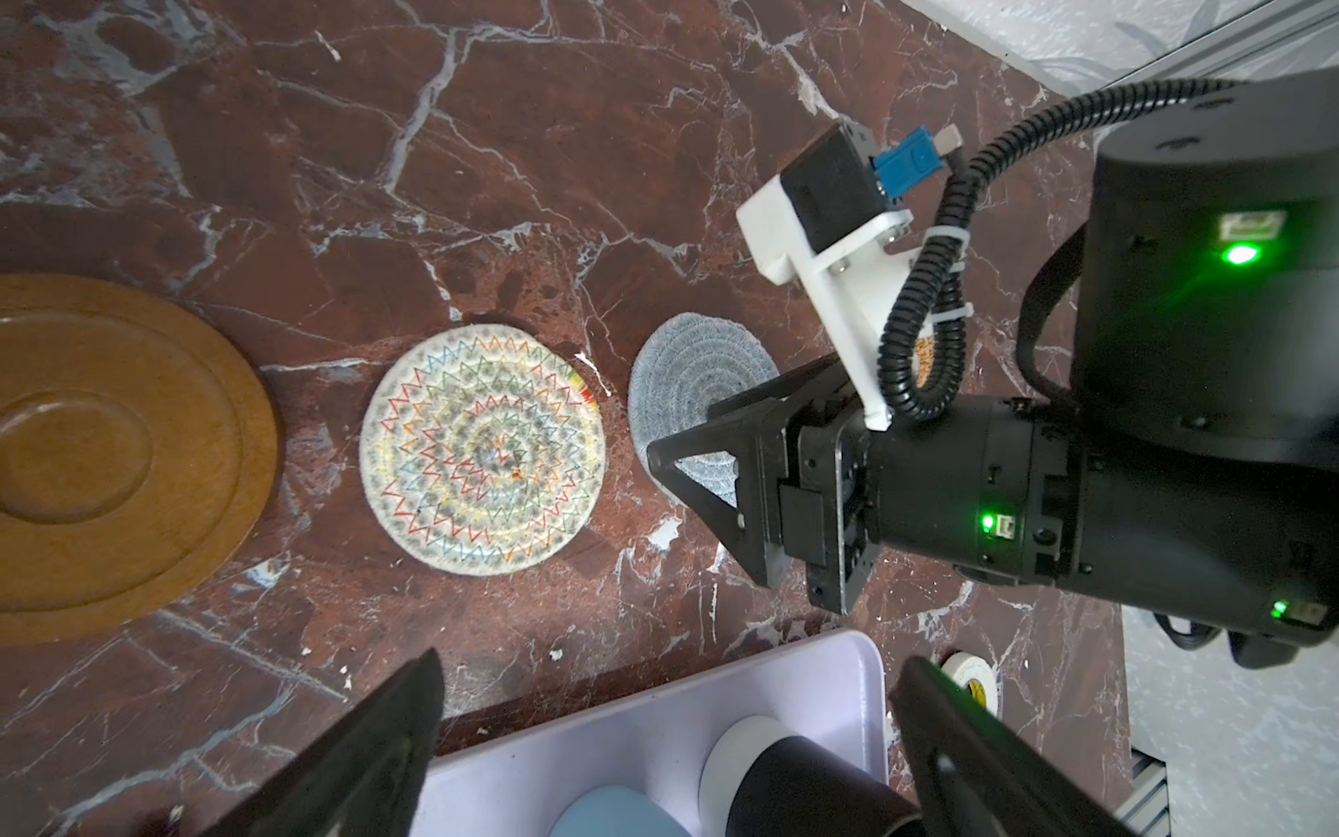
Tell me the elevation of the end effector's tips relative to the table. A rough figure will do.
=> ~6 inches.
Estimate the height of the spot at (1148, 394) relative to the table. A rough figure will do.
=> ~8 inches.
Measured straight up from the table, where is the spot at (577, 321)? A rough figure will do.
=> ~0 inches.
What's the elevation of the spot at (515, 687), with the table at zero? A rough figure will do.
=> ~0 inches.
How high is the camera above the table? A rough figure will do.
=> ~9 inches.
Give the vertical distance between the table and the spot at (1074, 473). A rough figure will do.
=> ~7 inches.
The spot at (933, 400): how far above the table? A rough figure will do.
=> ~5 inches.
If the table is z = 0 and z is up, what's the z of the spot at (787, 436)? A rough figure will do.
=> ~4 inches.
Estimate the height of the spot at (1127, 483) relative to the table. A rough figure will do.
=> ~7 inches.
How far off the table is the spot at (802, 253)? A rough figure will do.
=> ~4 inches.
